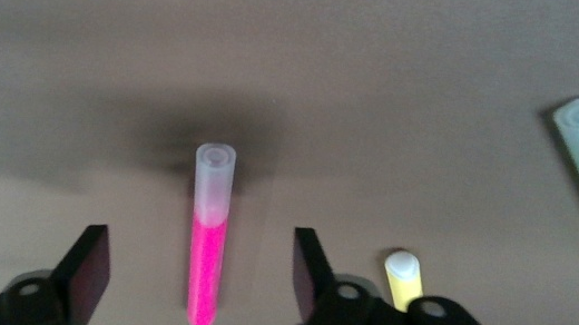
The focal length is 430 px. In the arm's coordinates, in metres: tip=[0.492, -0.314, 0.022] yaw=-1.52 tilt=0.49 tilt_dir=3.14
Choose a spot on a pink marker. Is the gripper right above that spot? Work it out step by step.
Pink marker: pixel (208, 242)
Going straight down, the gripper lands at: (203, 215)
Offset right in the picture ≈ 0.001 m
Offset up in the picture ≈ -0.018 m
Picture right, in the arm's axes = (cos(yaw), sin(yaw)) = (cos(-1.52), sin(-1.52)) = (0.051, -0.999)
Picture up, in the arm's axes = (-sin(yaw), cos(yaw)) = (0.999, 0.051)
Move = offset right * picture right + offset up * picture up = 0.001 * (0.051, -0.999) + (-0.018) * (0.999, 0.051) = (-0.018, -0.002) m
Goal = tip + move = (0.492, -0.314) + (-0.018, -0.002) = (0.474, -0.316) m
Length of the move = sqrt((-0.018)^2 + (-0.002)^2) = 0.018 m
Lined up (within 0.02 m)? 0.018 < 0.02, so yes
